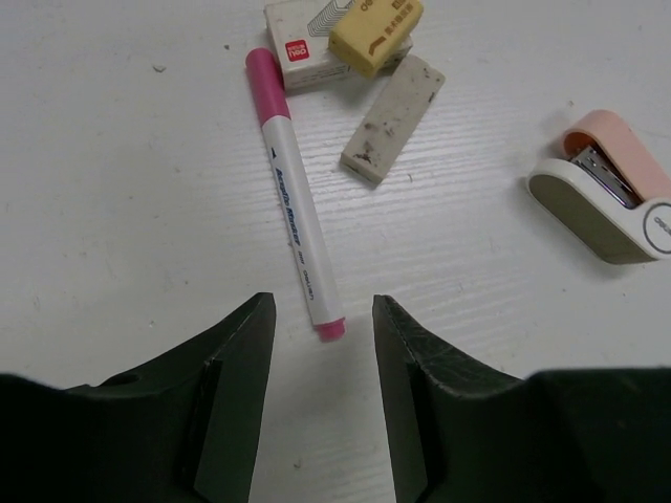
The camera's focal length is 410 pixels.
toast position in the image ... No toast visible.
mini stapler (x, y) ... 603,204
yellow eraser (x, y) ... 376,29
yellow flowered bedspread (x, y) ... Not visible.
pink-capped marker pen position in the image ... 291,200
